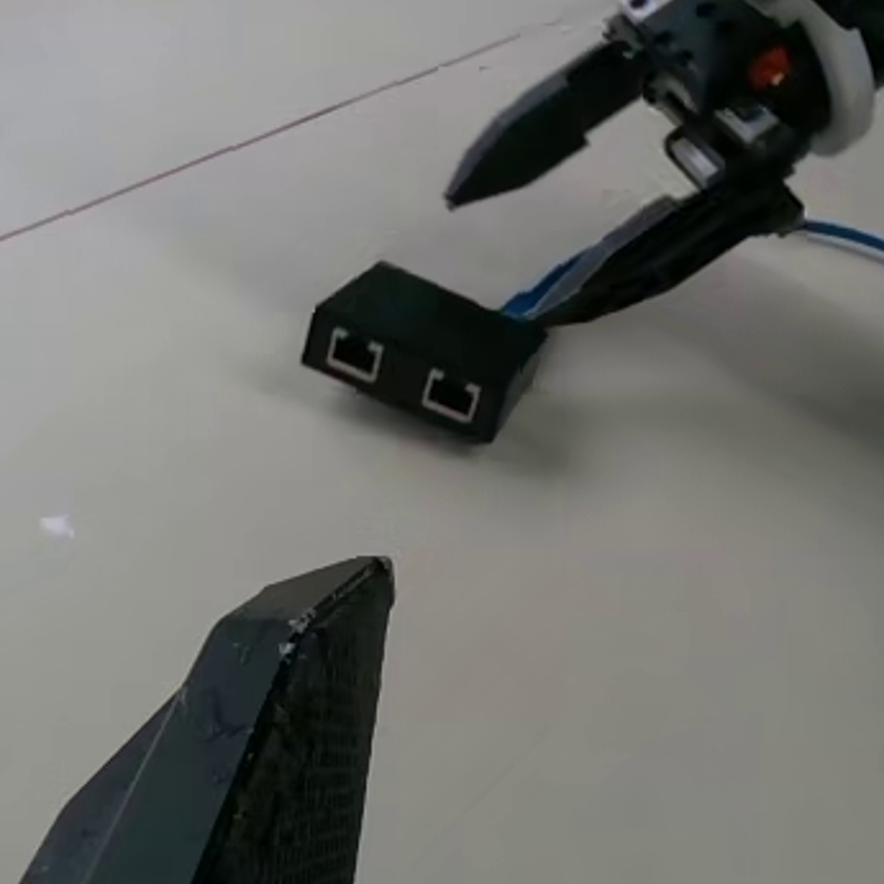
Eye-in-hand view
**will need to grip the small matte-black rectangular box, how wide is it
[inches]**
about 2 inches

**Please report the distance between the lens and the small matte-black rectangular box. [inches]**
about 11 inches

